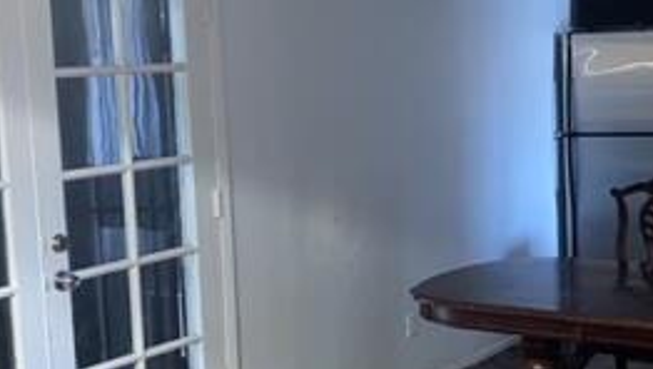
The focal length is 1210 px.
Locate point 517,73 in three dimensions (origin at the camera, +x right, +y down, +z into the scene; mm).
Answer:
(946, -554, 5944)

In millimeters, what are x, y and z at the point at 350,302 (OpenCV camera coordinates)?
(99, 481, 4934)

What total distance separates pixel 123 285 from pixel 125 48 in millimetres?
752

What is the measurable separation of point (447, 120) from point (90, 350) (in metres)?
2.16

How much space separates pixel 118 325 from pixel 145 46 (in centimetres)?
90

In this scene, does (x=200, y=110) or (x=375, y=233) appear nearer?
(x=200, y=110)

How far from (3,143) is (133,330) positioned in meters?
0.80

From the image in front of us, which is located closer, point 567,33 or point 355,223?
point 355,223

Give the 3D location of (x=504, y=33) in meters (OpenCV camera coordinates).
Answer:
(0.86, -0.73, 5.82)

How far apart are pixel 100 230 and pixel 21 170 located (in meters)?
0.39

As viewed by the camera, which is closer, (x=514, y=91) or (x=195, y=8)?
(x=195, y=8)

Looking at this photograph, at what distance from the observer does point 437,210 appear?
5432 millimetres

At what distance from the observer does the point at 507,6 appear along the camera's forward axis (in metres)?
5.83

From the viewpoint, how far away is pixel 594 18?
6.25m

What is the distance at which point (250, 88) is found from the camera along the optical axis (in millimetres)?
4369

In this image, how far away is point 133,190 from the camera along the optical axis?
3991 millimetres

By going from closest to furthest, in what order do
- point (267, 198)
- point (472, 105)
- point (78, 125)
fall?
1. point (78, 125)
2. point (267, 198)
3. point (472, 105)

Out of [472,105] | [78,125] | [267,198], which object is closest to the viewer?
[78,125]

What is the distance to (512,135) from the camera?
19.5ft

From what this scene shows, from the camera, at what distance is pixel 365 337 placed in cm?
502

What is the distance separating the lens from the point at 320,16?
468cm

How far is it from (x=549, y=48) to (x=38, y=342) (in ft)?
11.2

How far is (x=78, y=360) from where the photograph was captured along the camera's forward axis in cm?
383
